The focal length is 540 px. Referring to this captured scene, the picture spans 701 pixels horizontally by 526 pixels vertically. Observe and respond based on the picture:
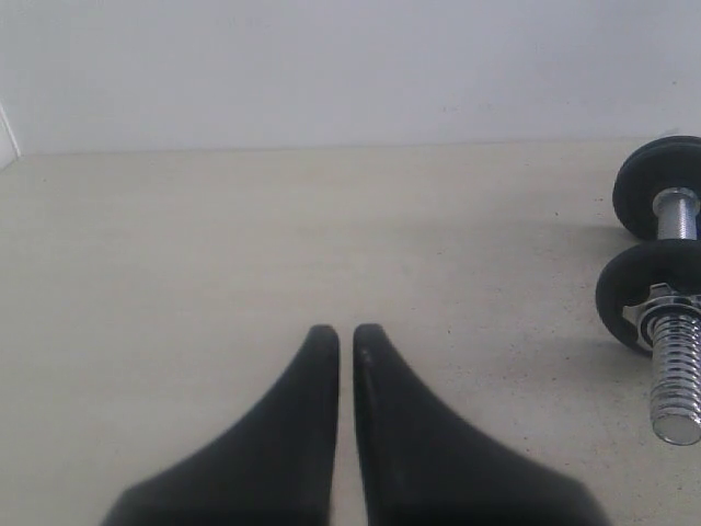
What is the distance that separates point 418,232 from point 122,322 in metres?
0.254

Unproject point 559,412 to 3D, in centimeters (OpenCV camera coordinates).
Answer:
(12.2, 10.1, 31.4)

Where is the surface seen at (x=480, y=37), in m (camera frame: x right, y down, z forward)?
(0.142, -0.216, 0.585)

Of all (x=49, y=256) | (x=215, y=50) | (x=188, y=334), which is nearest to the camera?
(x=188, y=334)

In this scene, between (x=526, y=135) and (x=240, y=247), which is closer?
(x=240, y=247)

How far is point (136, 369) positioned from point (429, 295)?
0.698 ft

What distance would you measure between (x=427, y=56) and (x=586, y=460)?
0.447 metres

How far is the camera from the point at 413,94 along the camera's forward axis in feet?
2.044

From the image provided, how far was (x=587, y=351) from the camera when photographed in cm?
35.4

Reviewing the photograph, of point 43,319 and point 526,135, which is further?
point 526,135

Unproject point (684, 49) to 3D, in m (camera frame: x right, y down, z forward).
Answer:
(0.360, -0.202, 0.584)

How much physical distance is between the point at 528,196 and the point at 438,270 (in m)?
0.157

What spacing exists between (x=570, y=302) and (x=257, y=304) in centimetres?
23.1

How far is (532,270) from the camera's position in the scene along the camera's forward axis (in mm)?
429

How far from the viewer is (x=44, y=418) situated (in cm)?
32.7

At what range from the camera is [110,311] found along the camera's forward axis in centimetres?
41.0

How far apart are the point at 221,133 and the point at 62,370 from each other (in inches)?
14.52

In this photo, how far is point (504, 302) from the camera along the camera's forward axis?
0.399 meters

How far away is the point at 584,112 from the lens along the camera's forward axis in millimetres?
628

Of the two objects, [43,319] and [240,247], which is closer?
[43,319]

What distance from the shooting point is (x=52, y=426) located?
1.055 feet

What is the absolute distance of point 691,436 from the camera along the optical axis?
0.800ft

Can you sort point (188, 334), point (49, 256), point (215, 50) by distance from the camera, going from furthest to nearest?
point (215, 50) > point (49, 256) > point (188, 334)
